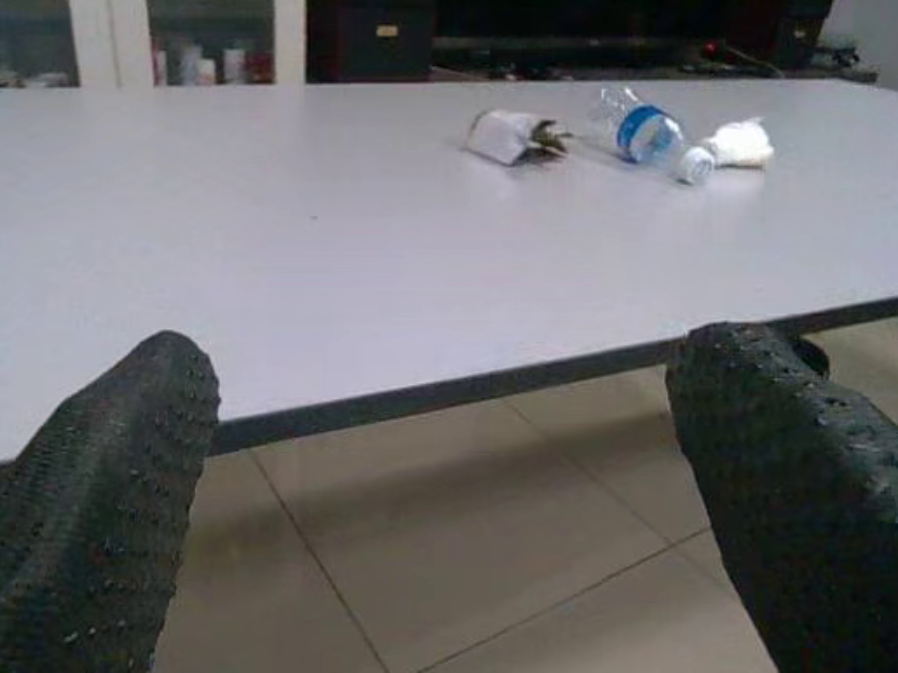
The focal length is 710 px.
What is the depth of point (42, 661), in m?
0.056
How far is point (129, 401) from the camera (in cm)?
7.7
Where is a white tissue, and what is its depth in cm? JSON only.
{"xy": [740, 143], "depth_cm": 65.7}
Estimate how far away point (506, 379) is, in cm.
33.1
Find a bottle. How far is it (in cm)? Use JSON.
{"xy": [640, 129], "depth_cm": 64.1}
